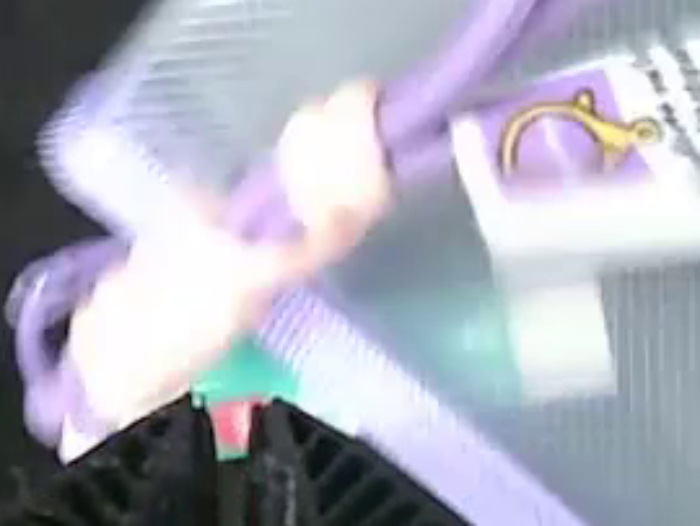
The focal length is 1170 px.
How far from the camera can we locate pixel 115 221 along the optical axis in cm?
18.1

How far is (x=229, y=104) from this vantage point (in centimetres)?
17.4

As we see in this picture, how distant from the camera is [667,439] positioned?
17.8 centimetres

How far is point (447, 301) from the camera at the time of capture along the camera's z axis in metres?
0.175

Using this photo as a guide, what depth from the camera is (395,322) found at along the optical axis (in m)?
0.176

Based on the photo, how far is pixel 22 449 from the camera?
0.196 meters

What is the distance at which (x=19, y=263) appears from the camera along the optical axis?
18.6 cm

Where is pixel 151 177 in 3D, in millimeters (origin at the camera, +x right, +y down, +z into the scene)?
(-30, -13, 178)

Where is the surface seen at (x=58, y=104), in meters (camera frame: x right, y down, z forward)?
(-0.044, -0.024, 0.178)

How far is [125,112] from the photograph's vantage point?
0.176m

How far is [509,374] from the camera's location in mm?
177

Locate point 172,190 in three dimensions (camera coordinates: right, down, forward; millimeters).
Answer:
(-27, -11, 178)
